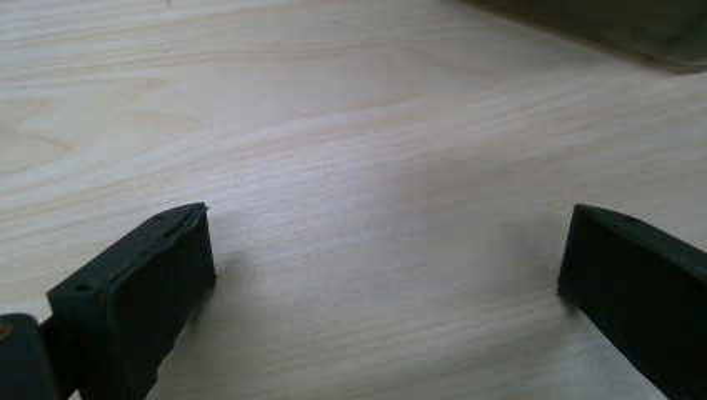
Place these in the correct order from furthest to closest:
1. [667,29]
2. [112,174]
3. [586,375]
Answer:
[667,29] > [112,174] > [586,375]

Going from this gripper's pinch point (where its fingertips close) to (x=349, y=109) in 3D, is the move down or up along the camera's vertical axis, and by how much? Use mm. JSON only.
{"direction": "up", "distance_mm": 39}

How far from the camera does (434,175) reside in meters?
0.12

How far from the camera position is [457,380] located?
91 millimetres

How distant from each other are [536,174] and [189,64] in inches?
5.08

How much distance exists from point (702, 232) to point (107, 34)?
21.4cm

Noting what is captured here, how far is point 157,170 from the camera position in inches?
4.54

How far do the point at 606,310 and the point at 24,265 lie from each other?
0.492ft

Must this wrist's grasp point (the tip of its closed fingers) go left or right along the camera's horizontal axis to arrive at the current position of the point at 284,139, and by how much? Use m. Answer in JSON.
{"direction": "left", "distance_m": 0.033}

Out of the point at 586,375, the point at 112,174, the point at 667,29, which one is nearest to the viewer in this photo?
the point at 586,375

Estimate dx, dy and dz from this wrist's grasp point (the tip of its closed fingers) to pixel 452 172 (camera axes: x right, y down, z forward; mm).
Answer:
(22, -16, 2)

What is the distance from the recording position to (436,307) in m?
0.10

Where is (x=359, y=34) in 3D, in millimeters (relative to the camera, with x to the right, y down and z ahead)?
(2, -64, 139)

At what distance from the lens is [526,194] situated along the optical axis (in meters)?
0.11

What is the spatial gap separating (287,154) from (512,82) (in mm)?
85

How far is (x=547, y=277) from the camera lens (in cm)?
10.1

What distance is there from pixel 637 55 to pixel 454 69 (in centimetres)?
7.1

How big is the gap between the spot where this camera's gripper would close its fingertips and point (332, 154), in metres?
0.03

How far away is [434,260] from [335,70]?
7.6 cm

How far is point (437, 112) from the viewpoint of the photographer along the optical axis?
0.12m

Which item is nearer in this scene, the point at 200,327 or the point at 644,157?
the point at 200,327

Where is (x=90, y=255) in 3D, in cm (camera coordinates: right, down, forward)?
(-7.7, 1.6, 10.5)

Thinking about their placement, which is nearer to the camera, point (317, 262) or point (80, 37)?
point (317, 262)

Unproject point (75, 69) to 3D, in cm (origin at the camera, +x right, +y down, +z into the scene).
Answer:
(-10.2, -4.8, 13.2)

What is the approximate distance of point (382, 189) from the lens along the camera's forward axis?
11.3cm

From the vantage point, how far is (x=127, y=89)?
129mm
